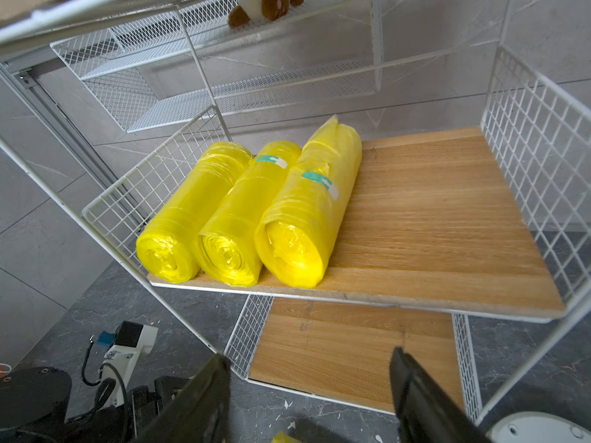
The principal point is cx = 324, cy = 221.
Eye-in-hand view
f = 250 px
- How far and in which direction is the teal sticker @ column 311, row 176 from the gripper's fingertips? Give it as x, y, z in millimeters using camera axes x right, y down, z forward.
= (-3, -80, 76)
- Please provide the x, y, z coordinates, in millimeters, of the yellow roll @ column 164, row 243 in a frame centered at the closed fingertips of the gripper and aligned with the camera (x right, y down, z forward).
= (-105, -37, 77)
